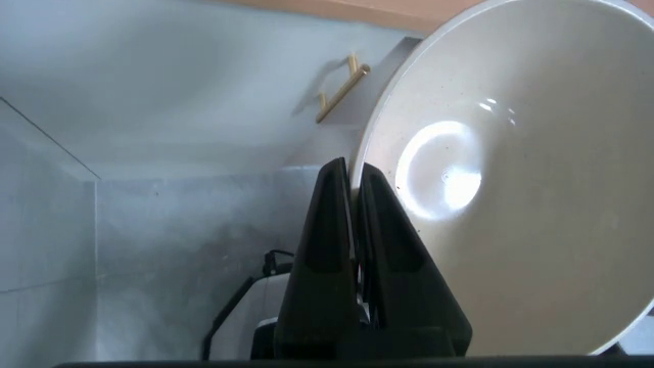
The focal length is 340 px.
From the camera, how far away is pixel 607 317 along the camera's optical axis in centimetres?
16.2

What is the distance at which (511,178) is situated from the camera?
191 mm

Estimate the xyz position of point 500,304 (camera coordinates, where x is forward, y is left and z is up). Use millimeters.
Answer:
(182, -96, -63)

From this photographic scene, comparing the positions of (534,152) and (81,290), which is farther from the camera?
(81,290)

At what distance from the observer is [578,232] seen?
18.0 centimetres

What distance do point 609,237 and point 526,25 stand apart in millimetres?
118

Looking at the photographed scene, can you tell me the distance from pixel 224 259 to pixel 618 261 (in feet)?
2.835

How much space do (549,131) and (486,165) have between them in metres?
0.035

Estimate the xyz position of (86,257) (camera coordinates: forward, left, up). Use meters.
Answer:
(0.724, 0.528, -0.149)

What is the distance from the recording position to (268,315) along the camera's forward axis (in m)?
0.694

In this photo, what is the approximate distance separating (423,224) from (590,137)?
0.096 meters

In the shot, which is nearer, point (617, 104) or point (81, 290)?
point (617, 104)

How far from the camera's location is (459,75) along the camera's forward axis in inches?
6.27

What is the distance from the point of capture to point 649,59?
138 mm

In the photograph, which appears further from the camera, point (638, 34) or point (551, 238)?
point (551, 238)

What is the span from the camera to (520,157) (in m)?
0.187

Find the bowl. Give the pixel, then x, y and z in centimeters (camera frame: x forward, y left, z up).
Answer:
[511, 174], at (19.0, -10.7, 0.9)

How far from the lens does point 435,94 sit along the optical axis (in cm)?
16.4
